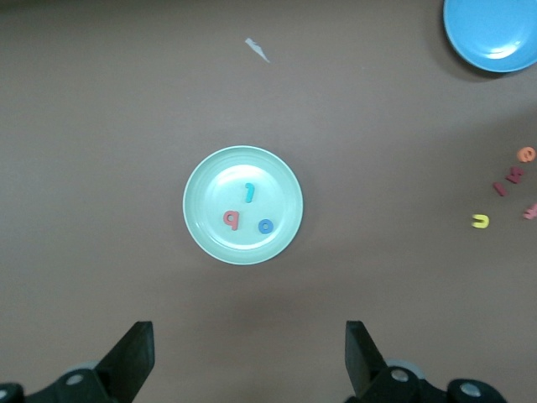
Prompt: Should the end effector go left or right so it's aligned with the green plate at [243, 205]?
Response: Left.

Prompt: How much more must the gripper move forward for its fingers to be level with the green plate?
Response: 40 centimetres.

